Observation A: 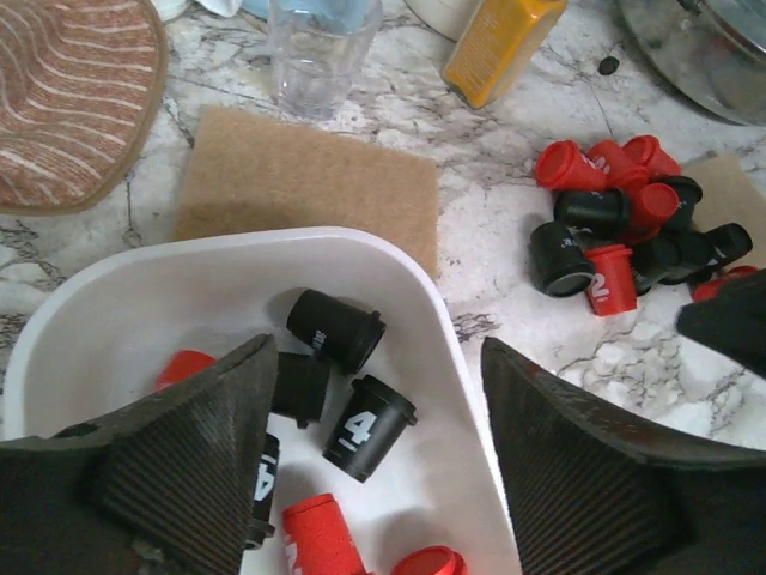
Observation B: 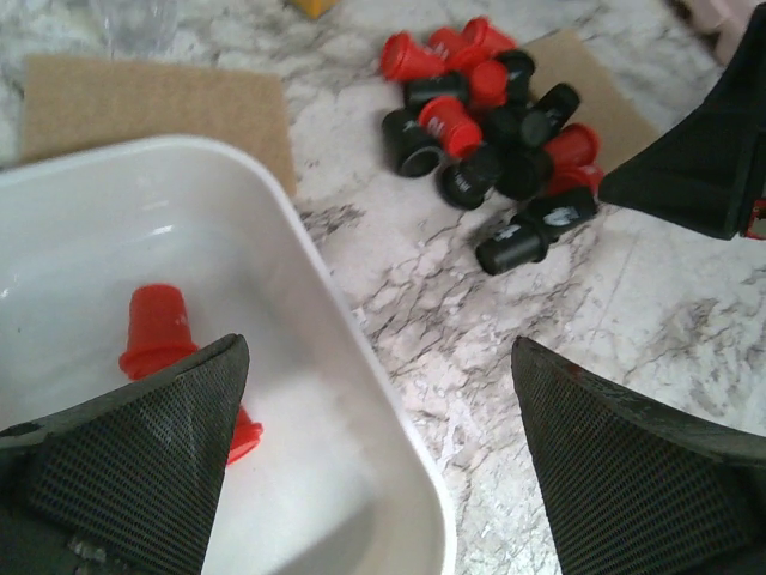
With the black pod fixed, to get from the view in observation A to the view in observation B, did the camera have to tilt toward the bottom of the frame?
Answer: yes
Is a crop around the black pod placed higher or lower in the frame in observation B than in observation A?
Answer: higher
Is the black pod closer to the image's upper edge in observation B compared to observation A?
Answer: yes
